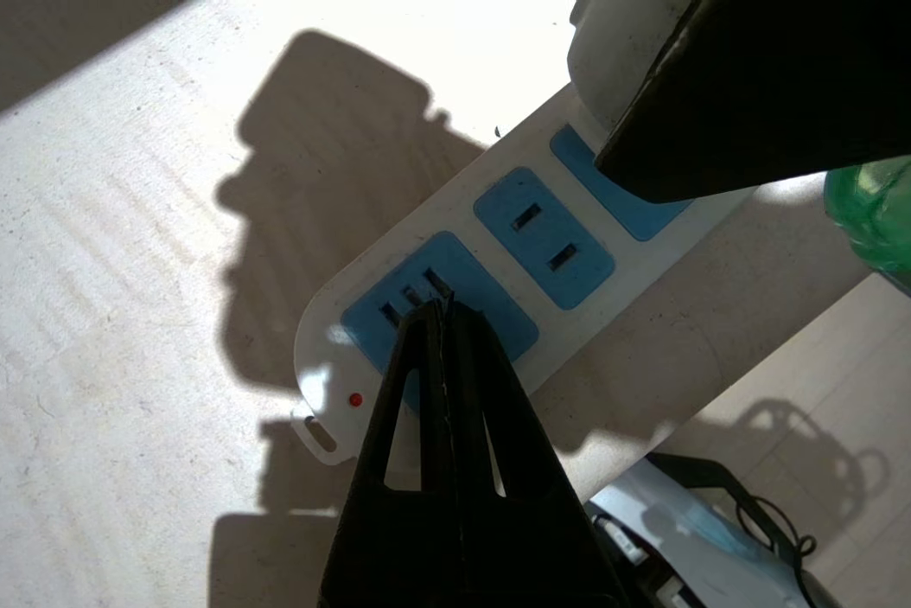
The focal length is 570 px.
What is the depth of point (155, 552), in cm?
16.7
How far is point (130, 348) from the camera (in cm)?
17.2
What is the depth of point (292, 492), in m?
0.169
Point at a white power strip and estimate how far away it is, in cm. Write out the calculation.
Pixel: (335, 373)
Opposite edges: (430, 198), (565, 361)
Size in pixels = √((565 - 430)² + (361 - 198)²) = 212 px
Real size ≈ 5.5 cm
Distance from the camera = focal length · real size / size in pixels = 570 · 5.5 / 212 = 14.8 cm
